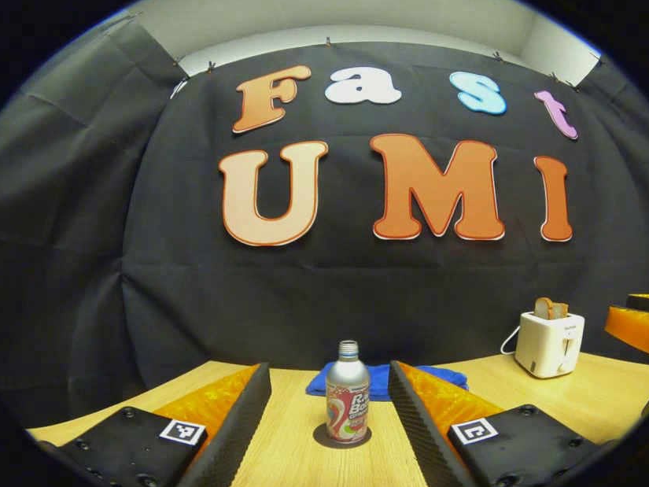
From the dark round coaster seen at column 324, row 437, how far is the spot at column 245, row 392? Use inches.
Roughly 12.6 in.

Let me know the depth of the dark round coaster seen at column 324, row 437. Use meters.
0.282 m.

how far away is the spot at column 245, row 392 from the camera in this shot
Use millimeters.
Approximately 101 mm.

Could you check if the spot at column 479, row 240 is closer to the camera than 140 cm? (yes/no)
Yes.

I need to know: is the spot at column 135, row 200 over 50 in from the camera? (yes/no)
No.

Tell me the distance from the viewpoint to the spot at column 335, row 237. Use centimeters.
I'd estimate 63.9 cm.

